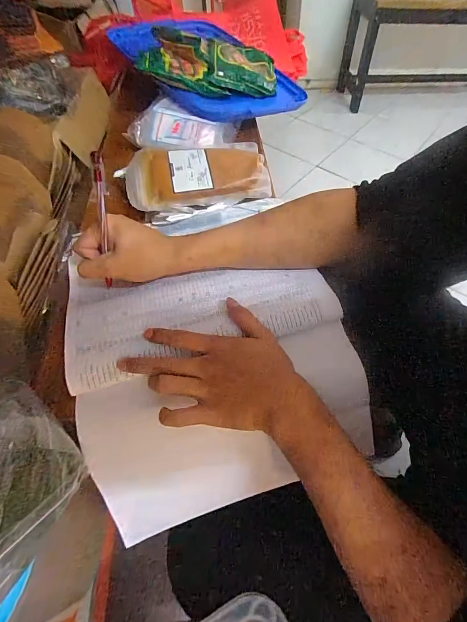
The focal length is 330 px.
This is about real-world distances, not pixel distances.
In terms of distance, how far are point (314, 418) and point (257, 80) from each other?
2.122 ft

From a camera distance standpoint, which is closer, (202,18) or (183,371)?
(183,371)

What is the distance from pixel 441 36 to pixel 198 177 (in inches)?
65.84

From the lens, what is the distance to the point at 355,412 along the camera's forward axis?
345 millimetres

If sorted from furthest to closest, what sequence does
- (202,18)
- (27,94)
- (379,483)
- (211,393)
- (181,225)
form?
(202,18) > (27,94) > (181,225) > (211,393) > (379,483)

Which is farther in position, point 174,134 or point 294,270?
point 174,134

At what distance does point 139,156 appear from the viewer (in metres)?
0.522

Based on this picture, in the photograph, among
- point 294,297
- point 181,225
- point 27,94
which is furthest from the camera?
point 27,94

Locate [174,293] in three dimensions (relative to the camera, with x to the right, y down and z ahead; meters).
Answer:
(-0.067, -0.023, 0.395)

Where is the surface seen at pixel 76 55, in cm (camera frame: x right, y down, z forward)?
(-34.9, -57.7, 72.4)

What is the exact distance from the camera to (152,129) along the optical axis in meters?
0.565

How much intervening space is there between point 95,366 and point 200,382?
0.112 meters

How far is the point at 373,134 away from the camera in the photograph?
4.694 ft

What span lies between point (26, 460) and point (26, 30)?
1.831ft

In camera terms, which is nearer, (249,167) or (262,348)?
(262,348)

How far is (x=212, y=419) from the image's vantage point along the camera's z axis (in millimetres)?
311

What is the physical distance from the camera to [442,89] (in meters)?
1.549

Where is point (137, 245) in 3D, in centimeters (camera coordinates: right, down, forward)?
(-10.3, -7.4, 36.7)

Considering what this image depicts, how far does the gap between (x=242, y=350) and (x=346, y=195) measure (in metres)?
0.223

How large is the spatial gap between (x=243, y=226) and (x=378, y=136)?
4.781ft

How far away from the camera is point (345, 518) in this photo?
258 millimetres

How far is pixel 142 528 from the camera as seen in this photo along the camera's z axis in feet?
1.260

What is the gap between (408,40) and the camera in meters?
1.299
